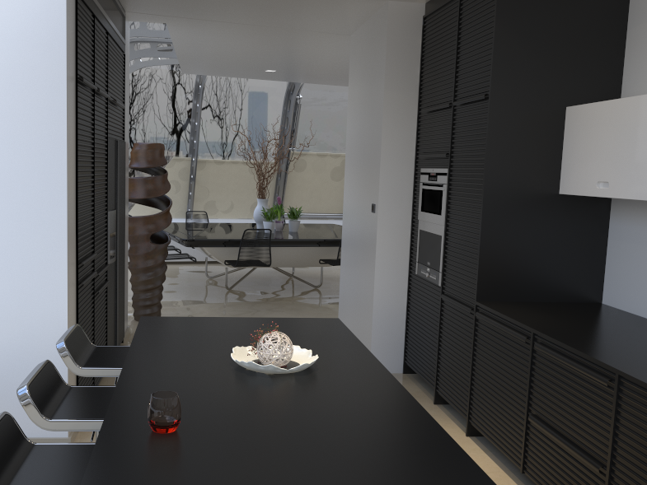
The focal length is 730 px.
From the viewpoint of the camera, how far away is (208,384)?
2512 millimetres

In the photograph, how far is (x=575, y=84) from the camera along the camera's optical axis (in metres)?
4.44

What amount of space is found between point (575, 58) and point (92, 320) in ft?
11.4

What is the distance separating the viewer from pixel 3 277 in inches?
154

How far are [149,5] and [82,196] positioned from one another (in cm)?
234

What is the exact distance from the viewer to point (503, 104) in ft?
14.3

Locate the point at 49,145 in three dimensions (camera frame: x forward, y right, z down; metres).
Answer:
(3.88, -1.47, -0.52)

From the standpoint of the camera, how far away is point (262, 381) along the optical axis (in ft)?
8.48

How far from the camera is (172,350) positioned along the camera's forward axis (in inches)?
117

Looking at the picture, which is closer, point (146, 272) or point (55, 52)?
point (55, 52)

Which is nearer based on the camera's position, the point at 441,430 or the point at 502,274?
the point at 441,430

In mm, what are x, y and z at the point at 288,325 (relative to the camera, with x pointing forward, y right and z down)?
(3541, -173, 405)

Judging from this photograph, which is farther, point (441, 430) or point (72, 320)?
point (72, 320)

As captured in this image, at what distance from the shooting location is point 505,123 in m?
4.39

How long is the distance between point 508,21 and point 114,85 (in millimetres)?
2987

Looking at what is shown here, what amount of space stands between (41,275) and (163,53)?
6409 mm

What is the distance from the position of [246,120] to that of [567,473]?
9.60 m

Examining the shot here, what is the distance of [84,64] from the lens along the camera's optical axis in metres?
4.38

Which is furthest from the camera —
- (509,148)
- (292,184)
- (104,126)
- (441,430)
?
(292,184)

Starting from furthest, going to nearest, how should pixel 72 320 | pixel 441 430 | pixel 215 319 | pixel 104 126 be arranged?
pixel 104 126
pixel 72 320
pixel 215 319
pixel 441 430

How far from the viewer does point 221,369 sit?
2.72 metres

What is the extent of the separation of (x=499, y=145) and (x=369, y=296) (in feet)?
6.52

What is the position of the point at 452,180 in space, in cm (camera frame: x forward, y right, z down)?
(496, 86, -41)
